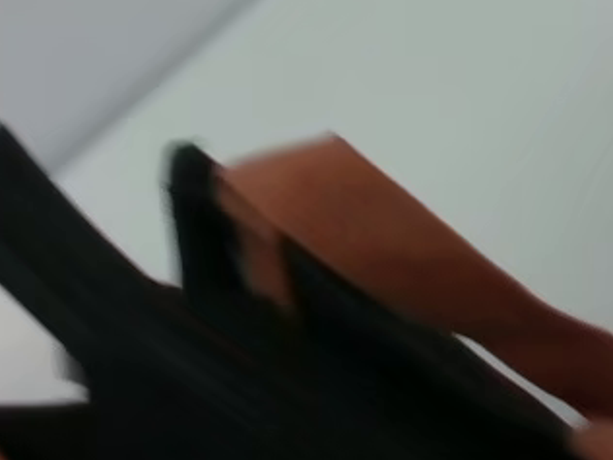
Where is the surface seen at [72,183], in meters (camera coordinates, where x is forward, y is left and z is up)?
(0.776, 0.151, 0.031)

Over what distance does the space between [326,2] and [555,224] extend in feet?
1.020

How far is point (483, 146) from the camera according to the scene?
584 millimetres

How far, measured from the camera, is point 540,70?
0.599m

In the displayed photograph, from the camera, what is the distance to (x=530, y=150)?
1.839 ft

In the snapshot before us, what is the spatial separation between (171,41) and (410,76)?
0.221 m

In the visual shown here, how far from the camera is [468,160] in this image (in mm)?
584

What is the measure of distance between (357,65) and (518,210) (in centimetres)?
20.0

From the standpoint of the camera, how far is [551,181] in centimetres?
53.9

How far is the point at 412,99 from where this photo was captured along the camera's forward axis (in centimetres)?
64.6

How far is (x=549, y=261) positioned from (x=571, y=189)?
4.2 cm

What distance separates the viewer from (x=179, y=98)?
78.3cm

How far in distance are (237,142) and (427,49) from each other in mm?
129

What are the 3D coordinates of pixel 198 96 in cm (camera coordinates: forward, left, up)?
(77.3, 7.1, 8.8)

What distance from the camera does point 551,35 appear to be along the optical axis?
24.23 inches

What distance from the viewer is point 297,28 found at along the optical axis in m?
0.770

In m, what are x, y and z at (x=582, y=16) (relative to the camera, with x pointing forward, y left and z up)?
(0.610, -0.146, 0.113)

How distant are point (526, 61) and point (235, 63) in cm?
23.5
